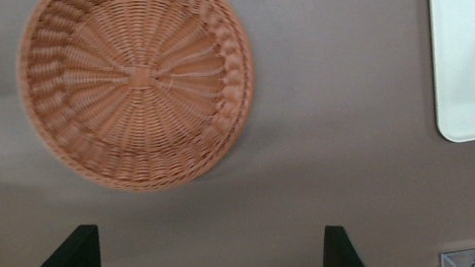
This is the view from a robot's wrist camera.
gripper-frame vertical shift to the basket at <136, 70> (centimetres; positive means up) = 4.6
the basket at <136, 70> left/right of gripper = left
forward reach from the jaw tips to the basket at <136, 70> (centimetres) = 36.4
